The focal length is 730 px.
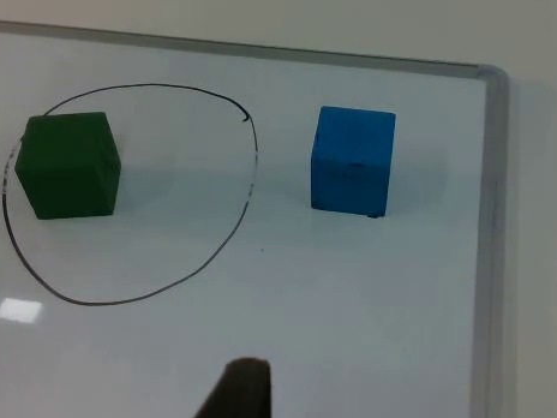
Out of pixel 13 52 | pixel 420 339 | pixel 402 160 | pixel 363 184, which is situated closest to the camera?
pixel 420 339

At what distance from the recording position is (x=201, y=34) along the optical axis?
2.049 ft

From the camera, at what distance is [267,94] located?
1.840ft

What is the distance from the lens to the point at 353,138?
0.448m

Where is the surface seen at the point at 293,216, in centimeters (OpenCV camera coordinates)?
(1.0, 0.5, 47.8)

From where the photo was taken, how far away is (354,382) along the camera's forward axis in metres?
0.396

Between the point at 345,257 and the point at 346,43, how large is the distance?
0.734ft

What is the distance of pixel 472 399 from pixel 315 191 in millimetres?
159

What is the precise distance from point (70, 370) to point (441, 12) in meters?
0.416

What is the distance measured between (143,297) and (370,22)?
0.317 m

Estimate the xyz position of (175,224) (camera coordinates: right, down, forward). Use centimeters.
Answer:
(-6.7, 1.0, 48.1)

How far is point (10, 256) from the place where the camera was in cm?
47.5

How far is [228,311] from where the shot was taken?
0.433 meters

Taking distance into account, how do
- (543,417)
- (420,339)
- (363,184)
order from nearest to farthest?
(543,417) < (420,339) < (363,184)

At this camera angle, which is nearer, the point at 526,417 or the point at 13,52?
the point at 526,417

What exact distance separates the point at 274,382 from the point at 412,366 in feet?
0.250

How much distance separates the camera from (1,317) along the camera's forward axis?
444mm

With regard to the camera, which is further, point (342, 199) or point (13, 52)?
point (13, 52)

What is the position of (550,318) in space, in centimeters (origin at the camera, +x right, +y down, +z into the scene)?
(15.6, 6.3, 41.7)

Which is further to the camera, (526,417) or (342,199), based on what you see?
(342,199)

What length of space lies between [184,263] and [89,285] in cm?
5.8

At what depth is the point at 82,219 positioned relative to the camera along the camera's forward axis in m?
0.488

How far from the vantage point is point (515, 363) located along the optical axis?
40.1cm
